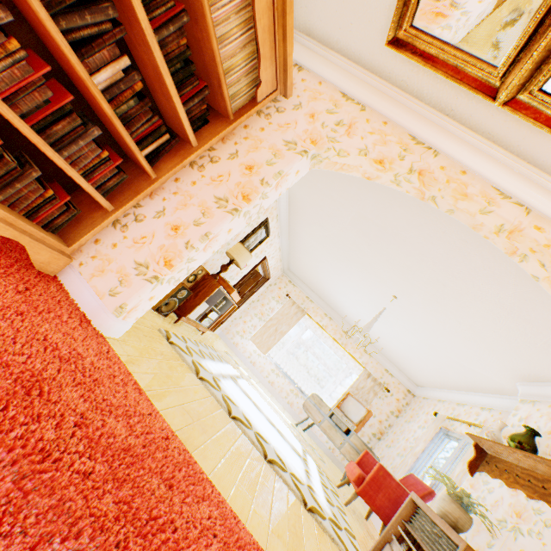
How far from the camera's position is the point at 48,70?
1.36 m

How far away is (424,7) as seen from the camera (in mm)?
1925

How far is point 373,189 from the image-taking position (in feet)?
11.9

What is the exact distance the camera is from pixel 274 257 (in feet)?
25.8

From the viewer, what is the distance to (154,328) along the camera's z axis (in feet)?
11.0

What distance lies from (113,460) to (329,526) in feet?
8.87

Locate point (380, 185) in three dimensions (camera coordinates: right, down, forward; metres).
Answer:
(1.32, -1.14, 3.48)

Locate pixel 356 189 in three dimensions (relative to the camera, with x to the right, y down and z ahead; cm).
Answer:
(114, -120, 387)

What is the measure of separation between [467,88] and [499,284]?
87.2 inches

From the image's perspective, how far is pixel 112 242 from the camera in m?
2.21

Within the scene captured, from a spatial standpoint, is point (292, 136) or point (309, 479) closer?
point (292, 136)

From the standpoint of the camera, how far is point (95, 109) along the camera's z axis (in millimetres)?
1815

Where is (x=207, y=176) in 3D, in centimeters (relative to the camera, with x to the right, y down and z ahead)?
(-59, -85, 238)

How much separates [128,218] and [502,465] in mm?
5117

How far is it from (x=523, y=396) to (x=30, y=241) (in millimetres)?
5976

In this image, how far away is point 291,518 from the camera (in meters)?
2.26

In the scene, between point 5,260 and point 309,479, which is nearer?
point 5,260

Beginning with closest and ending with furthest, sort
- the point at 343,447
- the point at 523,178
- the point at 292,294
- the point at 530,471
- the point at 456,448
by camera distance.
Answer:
1. the point at 523,178
2. the point at 530,471
3. the point at 456,448
4. the point at 343,447
5. the point at 292,294

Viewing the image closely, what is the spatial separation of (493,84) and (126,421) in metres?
3.16

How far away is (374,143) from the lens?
2.42m

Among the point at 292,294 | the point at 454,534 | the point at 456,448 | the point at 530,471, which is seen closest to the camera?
the point at 454,534

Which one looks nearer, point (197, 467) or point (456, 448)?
point (197, 467)

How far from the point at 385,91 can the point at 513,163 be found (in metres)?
1.22
